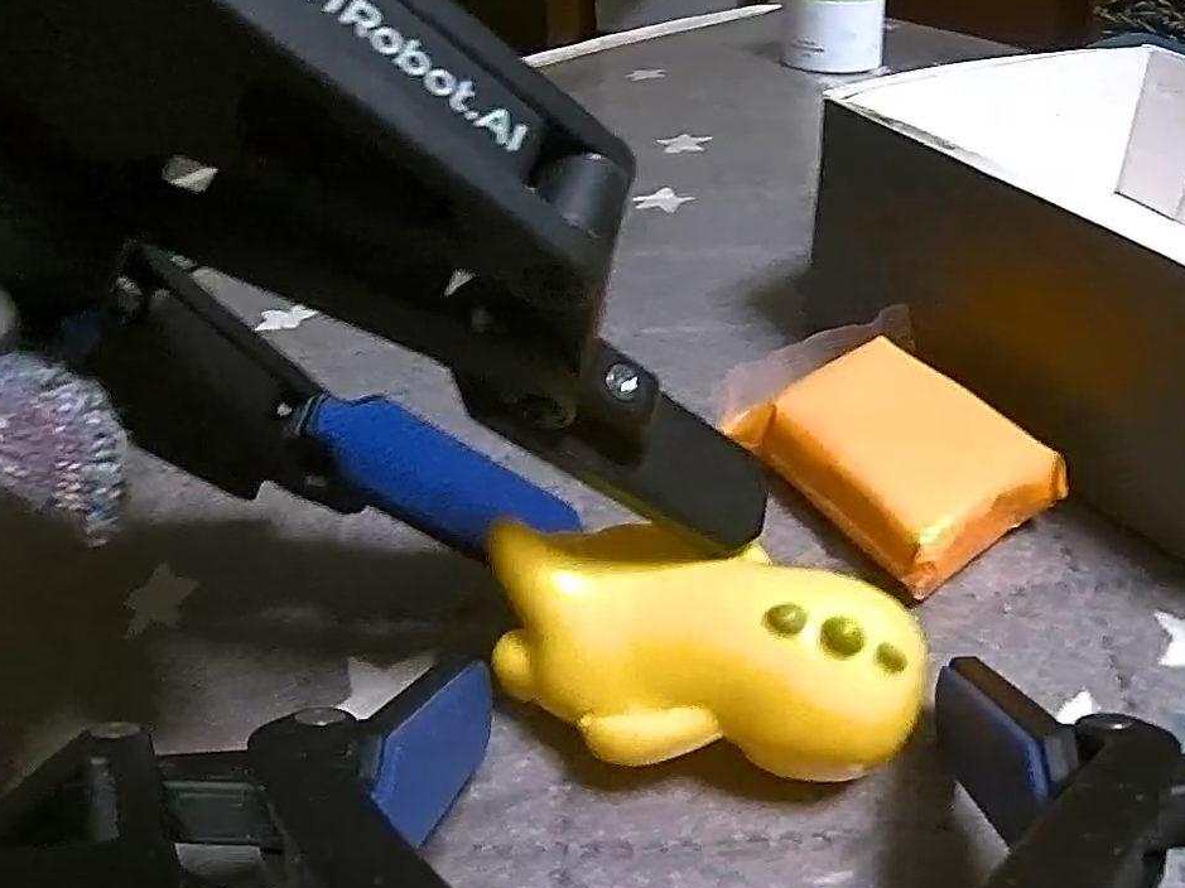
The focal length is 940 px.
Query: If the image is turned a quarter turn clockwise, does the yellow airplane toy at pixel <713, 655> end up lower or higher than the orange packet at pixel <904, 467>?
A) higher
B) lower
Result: A
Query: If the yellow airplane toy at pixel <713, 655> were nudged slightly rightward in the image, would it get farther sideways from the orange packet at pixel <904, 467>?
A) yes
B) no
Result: B
